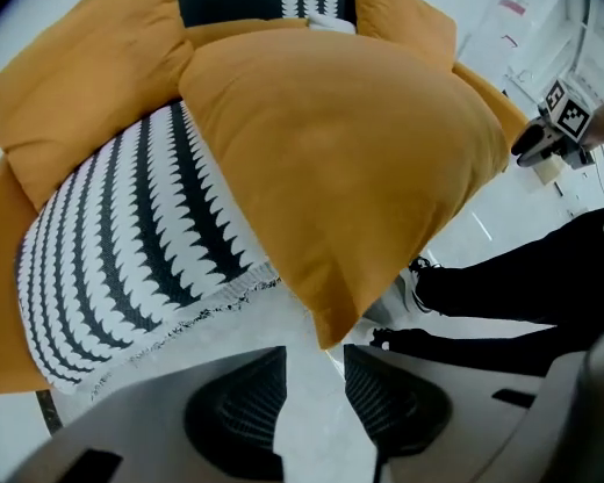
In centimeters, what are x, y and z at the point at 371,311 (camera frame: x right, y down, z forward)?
(22.4, 22.7, 51.3)

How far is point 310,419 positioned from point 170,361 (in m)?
0.434

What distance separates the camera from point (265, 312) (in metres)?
0.450

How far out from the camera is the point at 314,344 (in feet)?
1.546

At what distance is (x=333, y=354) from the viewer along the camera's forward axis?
18.19 inches

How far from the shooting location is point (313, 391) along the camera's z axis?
0.414 m

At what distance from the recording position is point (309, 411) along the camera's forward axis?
386mm

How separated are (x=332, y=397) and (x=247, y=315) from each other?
1.199 ft

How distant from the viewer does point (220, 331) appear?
1.262 feet

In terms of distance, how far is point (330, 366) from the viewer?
1.473 feet

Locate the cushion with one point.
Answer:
(326,149)

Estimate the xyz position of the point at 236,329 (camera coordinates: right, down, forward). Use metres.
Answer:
(-0.171, 0.220, 0.402)

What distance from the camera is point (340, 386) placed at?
16.64 inches
